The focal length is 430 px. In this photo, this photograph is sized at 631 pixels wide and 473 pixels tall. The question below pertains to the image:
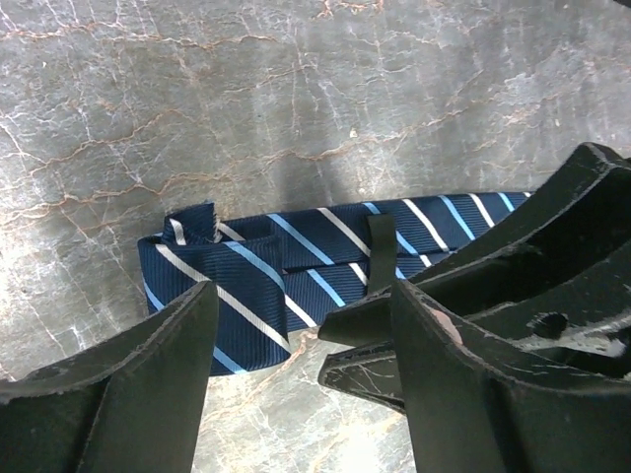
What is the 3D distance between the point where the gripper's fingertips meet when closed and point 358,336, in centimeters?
3.9

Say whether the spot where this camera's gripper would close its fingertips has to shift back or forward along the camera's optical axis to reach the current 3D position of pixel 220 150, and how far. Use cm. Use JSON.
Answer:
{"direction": "forward", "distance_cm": 3.3}

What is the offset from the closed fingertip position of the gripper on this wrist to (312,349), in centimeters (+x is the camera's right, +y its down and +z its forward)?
(0.3, 3.9, 6.9)

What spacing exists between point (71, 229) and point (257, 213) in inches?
2.95

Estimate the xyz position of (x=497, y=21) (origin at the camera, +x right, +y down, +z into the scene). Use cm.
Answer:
(10.7, -12.7, 25.2)

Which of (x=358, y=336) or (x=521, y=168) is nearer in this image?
(x=358, y=336)

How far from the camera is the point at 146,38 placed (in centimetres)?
16.2

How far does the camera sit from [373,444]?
0.25 metres

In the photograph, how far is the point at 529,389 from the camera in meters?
0.06

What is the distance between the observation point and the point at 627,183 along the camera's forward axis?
0.445ft

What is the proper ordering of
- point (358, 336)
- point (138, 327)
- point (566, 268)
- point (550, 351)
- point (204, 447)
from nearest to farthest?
1. point (138, 327)
2. point (550, 351)
3. point (566, 268)
4. point (358, 336)
5. point (204, 447)

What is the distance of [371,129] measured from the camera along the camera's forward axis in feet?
0.72

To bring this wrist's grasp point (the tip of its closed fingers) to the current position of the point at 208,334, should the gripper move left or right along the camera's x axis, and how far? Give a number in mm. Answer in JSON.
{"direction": "left", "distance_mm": 29}

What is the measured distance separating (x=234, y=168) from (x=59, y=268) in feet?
0.26

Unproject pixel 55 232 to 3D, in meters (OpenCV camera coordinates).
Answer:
(-0.096, -0.002, 0.155)

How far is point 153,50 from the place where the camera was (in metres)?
0.16

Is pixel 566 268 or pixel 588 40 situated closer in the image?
pixel 566 268

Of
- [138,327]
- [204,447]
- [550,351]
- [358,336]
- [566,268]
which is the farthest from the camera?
[204,447]

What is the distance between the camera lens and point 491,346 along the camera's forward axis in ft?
0.29

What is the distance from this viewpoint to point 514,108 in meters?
0.27

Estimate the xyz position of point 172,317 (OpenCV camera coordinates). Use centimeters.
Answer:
(-3.6, 2.0, 10.6)

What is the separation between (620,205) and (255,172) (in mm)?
137

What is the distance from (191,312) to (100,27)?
0.12 metres

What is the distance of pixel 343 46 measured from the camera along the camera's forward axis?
0.670ft

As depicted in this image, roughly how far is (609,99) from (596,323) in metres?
0.28

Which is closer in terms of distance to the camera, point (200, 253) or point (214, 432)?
point (200, 253)

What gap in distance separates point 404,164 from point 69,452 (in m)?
0.20
